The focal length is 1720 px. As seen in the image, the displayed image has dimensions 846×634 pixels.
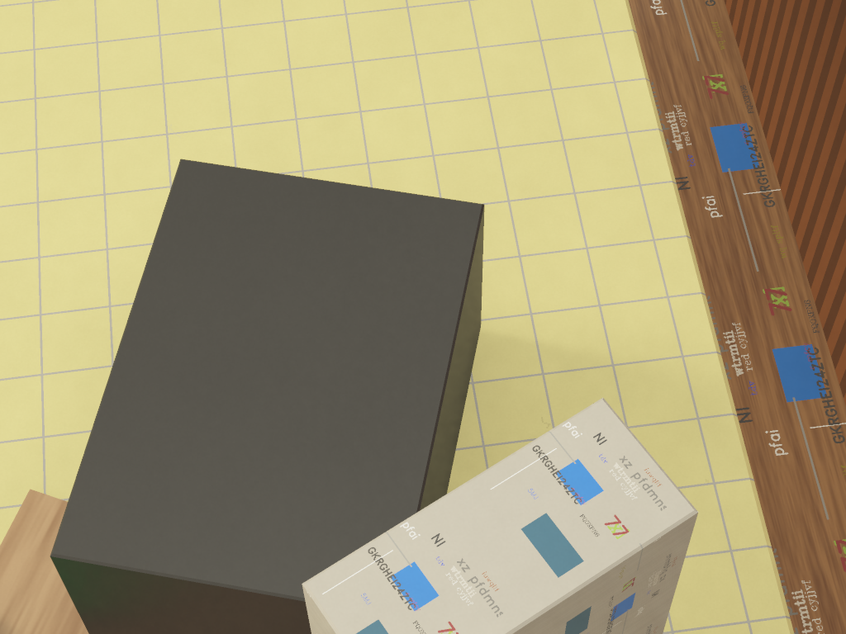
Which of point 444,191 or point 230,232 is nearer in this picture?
point 230,232

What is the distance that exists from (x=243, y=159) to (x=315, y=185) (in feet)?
0.404

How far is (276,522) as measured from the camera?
54.6 centimetres

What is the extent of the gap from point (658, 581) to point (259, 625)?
15.4 centimetres

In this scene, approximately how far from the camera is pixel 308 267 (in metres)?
0.596

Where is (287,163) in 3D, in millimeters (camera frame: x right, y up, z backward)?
(-58, 65, -728)

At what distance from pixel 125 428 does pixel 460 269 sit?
0.416 ft

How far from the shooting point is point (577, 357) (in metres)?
0.677

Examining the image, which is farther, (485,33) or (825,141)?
(825,141)

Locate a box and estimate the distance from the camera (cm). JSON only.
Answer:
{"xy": [271, 399], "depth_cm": 56.9}

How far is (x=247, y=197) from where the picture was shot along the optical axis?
61.2cm

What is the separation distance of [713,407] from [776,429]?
93.6cm

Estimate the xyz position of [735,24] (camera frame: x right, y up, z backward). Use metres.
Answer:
(0.330, 0.309, -1.808)

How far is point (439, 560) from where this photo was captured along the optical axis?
0.430m

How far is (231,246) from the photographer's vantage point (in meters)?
0.601

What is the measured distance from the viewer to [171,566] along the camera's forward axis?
53.9 centimetres

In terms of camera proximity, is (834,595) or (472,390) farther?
(834,595)

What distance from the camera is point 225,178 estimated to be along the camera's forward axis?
0.616m
